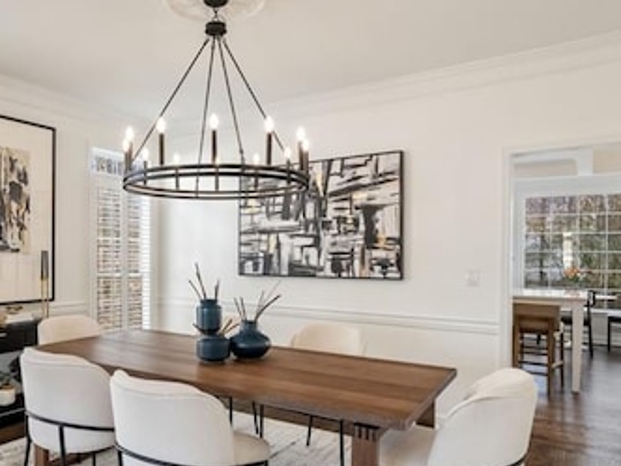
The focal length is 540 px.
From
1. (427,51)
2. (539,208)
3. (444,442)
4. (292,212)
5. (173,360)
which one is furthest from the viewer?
(539,208)

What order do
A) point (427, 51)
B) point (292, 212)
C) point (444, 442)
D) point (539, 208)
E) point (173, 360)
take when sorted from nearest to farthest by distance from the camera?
point (444, 442)
point (173, 360)
point (427, 51)
point (292, 212)
point (539, 208)

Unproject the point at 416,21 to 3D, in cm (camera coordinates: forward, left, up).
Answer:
(342, -58, 124)

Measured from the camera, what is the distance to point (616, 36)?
3.84m

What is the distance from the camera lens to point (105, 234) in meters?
4.90

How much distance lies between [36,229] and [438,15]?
335 centimetres

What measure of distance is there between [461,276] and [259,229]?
177 cm

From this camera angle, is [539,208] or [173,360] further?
[539,208]

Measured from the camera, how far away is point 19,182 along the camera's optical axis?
159 inches

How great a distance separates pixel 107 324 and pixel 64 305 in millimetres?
556

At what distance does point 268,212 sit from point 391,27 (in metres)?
2.01

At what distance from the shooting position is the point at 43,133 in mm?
4275

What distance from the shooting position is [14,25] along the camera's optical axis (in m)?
3.03

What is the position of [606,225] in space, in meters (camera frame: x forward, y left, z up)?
(9.03, -4.26, 0.08)

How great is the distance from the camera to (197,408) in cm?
188

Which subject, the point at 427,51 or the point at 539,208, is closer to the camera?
the point at 427,51

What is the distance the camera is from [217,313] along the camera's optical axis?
2.83m

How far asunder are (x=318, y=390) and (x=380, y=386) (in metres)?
0.29

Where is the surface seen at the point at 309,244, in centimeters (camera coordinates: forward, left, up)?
(477, 4, -10)

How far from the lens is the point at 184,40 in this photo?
3.41 m

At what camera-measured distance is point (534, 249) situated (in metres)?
9.46

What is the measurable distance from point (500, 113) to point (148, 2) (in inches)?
103

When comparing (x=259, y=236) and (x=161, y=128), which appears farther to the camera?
(x=259, y=236)
